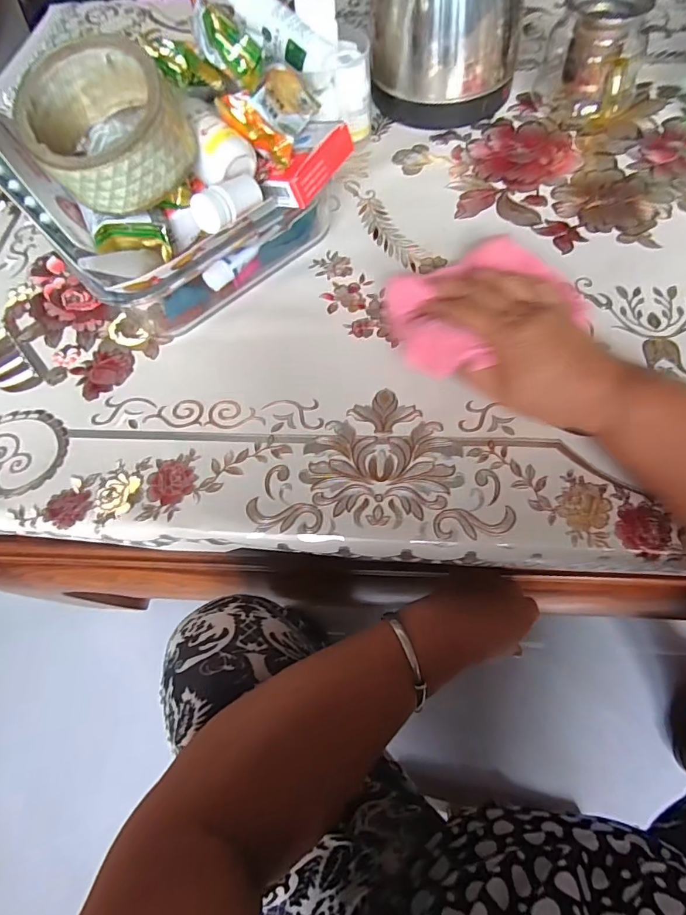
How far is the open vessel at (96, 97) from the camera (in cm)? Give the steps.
Opposite edges: (48, 52), (165, 197)
True span ≈ 11.4 cm
Span in pixels = √((165 - 48)² + (197 - 52)²) = 186 px
Focal length ≈ 450 px
Distance from the camera = focal length × true span / span in pixels = 450 × 11.4 / 186 = 27.6 cm
